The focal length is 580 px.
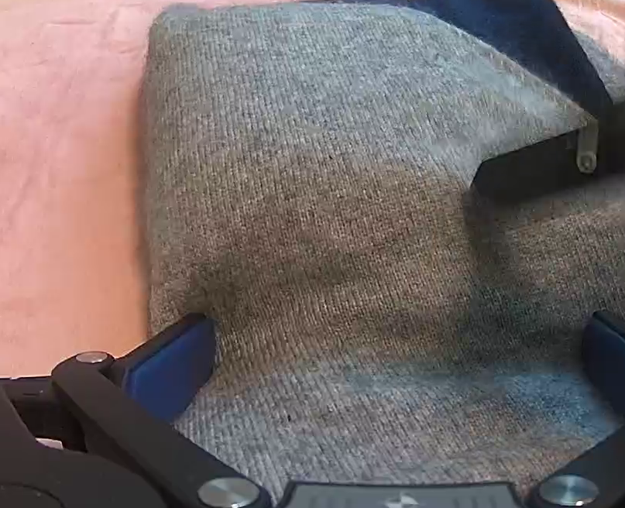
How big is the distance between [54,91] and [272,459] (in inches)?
9.19

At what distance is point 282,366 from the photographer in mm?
127

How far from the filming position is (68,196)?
210mm

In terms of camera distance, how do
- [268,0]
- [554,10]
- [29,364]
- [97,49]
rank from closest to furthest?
[29,364]
[554,10]
[97,49]
[268,0]

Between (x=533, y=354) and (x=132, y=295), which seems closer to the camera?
(x=533, y=354)

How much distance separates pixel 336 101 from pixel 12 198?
0.456 ft

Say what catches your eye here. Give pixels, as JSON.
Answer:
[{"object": "folded grey knit garment", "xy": [331, 172]}]

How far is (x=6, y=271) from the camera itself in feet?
0.60

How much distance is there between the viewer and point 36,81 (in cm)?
27.8

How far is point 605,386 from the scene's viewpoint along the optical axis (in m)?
0.11

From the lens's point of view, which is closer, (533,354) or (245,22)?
(533,354)

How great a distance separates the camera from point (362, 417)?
0.385 ft

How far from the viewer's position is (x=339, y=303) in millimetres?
132

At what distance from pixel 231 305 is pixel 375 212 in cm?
4.1

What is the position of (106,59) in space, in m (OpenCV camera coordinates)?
(-0.116, -0.102, 0.291)

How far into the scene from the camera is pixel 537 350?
4.89 inches

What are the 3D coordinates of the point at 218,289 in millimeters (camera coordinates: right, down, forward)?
(-23, 9, 139)

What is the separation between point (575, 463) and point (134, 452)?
2.30 inches
